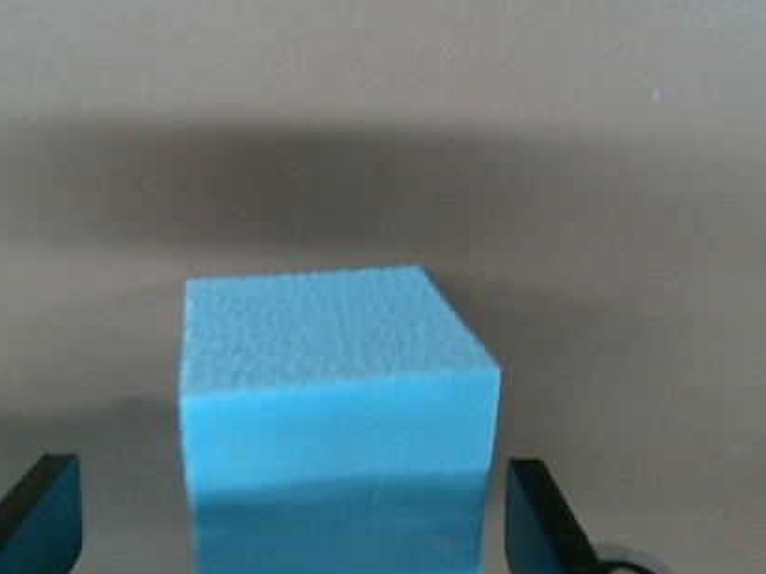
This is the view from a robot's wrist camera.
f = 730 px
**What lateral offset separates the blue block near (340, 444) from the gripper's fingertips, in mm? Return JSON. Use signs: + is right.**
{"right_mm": 10}

